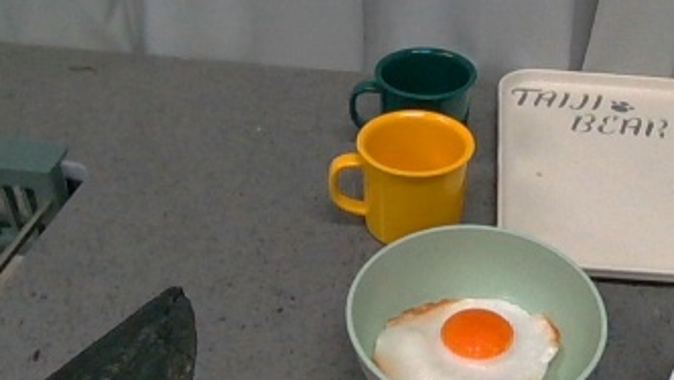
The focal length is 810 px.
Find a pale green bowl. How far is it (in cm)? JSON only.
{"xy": [445, 261], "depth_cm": 47.3}
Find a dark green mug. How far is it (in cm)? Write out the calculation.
Pixel: (433, 78)
Endpoints: (354, 89), (474, 82)
Size in the image = √((474 − 354)² + (89 − 82)²) = 120 px
Actual size ≈ 9.1 cm
Depth = focal length × actual size ÷ size in the image = 810 × 9.1 ÷ 120 = 61.4 cm
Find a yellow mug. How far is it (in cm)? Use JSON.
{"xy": [415, 153], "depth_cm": 55.8}
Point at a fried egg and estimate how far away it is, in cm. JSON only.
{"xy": [478, 352], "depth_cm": 43.4}
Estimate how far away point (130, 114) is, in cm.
68.0
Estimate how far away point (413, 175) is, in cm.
50.5
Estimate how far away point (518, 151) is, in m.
0.652
